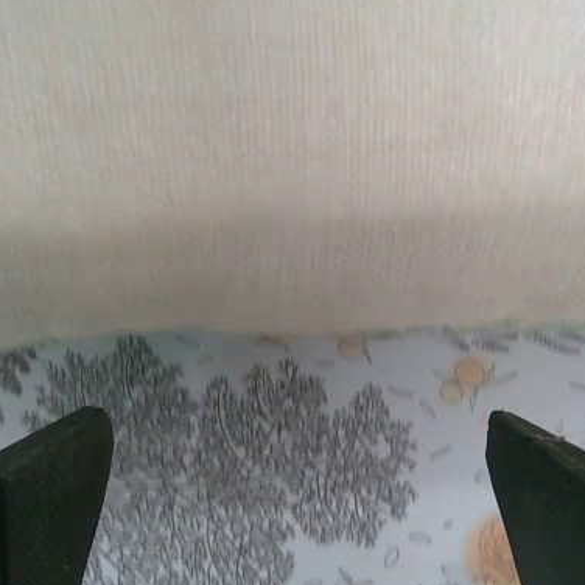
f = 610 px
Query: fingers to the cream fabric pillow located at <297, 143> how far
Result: 6.5 centimetres
